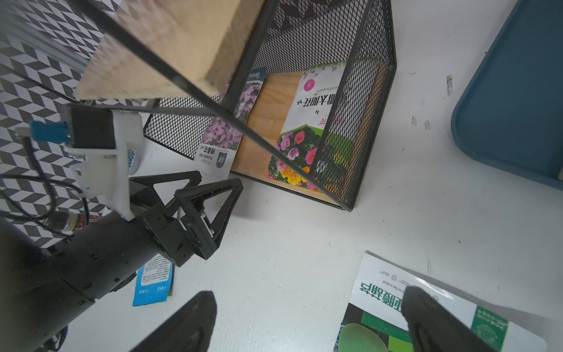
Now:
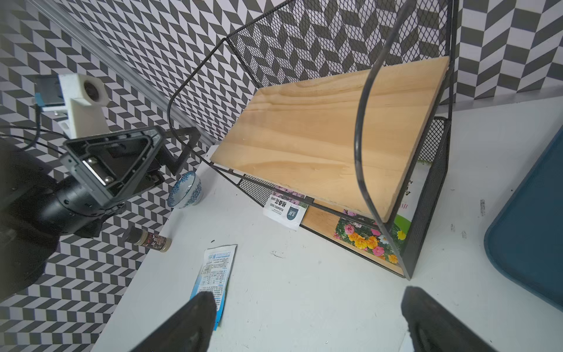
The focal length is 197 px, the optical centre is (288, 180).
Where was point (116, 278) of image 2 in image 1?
hidden
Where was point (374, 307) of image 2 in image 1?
[325, 236]
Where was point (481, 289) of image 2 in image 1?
[447, 185]
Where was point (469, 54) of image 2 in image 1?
out of view
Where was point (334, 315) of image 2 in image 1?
[282, 255]
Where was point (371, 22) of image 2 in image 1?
out of view
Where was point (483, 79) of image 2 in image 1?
out of view
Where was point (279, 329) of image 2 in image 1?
[225, 285]
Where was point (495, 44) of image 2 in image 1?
out of view
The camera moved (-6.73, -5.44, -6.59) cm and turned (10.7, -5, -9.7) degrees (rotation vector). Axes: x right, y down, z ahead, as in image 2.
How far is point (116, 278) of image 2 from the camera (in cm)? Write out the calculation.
Same point in image 1: hidden, so can't triangulate
Depth ≈ 64.6 cm
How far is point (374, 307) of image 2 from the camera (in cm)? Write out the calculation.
Same point in image 1: (325, 236)
Lens distortion: small, but non-square pixels can throw off triangulation
Depth ≈ 25.3 cm
